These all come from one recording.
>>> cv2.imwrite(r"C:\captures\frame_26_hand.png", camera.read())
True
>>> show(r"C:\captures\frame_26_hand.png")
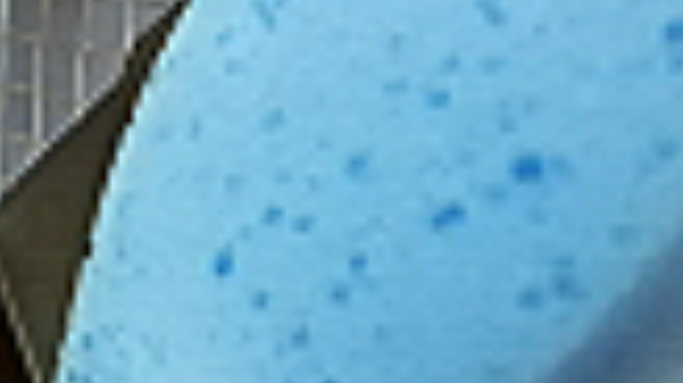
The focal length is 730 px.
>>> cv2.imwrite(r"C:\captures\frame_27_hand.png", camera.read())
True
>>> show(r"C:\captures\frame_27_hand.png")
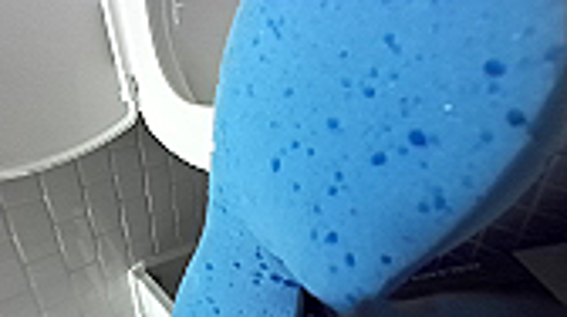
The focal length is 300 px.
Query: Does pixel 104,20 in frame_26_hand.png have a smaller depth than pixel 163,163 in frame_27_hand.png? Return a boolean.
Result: True
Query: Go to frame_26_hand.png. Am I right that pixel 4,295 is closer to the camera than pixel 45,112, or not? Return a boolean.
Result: True
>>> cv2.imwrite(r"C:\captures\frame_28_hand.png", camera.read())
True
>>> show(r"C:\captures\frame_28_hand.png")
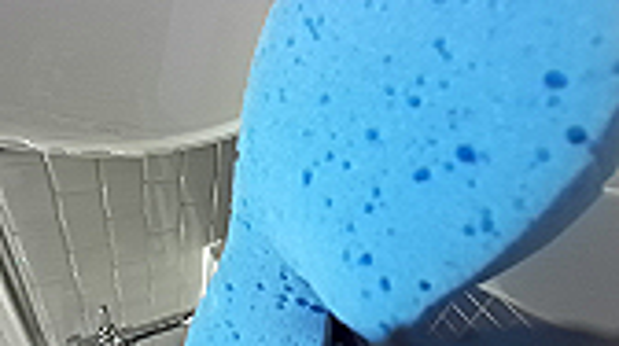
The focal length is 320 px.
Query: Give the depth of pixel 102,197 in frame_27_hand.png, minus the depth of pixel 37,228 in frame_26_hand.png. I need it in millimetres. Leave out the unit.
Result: 359
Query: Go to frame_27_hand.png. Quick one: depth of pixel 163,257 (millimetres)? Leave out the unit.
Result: 987
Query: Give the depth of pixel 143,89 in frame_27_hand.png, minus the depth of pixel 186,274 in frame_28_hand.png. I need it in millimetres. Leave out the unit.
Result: -483
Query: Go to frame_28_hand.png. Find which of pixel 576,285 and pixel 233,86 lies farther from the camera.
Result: pixel 576,285
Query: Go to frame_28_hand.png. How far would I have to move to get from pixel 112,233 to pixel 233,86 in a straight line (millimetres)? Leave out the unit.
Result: 564
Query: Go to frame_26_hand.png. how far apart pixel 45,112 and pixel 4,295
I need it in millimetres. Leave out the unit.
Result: 294
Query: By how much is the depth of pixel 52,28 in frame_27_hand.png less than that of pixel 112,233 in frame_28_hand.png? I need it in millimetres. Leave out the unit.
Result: 317
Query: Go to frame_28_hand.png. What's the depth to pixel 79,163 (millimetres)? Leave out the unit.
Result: 605
